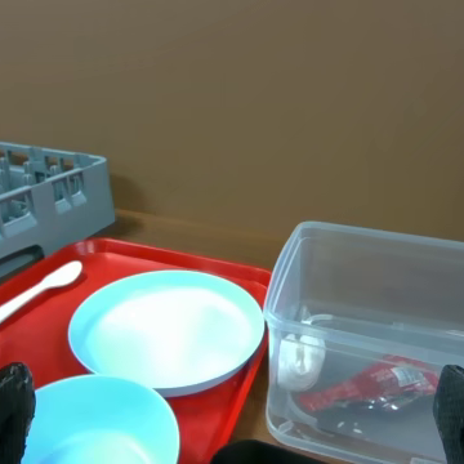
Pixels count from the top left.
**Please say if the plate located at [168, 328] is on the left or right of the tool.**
left

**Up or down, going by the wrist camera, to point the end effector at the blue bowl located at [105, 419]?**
down

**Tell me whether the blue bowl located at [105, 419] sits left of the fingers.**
yes

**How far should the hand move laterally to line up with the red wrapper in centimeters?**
right: 10.8cm

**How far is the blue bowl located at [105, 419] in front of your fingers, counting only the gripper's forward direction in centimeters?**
13.9cm

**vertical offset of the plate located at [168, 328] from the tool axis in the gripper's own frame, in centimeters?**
down: 19.1cm

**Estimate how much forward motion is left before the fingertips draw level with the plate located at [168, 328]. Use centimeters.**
26.7cm

